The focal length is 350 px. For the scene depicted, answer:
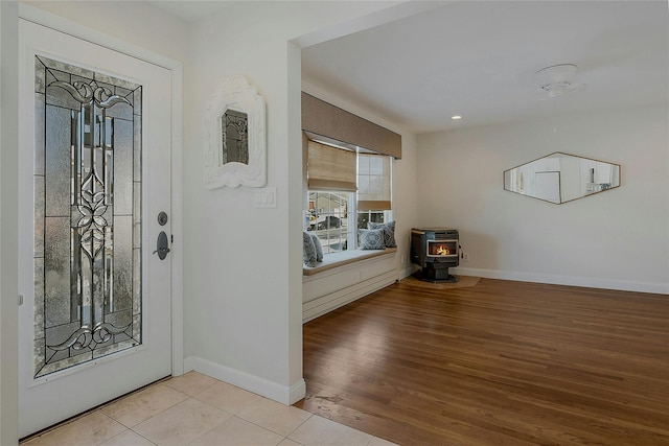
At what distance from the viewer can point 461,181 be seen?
6.28 metres

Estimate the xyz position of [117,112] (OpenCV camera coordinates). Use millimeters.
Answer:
(-1378, -704, 2234)

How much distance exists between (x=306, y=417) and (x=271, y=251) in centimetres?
100

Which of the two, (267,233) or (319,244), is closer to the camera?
(267,233)

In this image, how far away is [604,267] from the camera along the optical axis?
5.21 m

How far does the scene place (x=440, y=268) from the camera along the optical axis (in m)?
5.70

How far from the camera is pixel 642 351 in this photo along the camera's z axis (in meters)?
2.97

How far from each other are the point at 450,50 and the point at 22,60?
3032mm

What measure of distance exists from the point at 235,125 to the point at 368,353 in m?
2.10

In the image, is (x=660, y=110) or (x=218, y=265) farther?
(x=660, y=110)

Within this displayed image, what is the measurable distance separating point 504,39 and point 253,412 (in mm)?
3363

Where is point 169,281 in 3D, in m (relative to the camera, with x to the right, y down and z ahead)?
(-1.19, 0.42, 2.53)

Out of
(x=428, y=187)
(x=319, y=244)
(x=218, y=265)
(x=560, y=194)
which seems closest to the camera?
(x=218, y=265)

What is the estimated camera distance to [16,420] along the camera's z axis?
0.73 m

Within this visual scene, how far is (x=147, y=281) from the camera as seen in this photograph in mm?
2404

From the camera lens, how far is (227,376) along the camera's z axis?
2.46 metres

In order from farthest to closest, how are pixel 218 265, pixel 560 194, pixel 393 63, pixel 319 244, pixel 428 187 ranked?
1. pixel 428 187
2. pixel 560 194
3. pixel 319 244
4. pixel 393 63
5. pixel 218 265

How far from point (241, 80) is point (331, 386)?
2157mm

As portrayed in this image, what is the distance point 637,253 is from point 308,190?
15.6 feet

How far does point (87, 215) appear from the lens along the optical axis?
2104 millimetres

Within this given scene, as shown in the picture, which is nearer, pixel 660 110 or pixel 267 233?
pixel 267 233

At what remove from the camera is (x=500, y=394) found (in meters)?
2.30

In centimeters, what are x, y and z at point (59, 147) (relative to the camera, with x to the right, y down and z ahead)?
(-155, -42, 197)
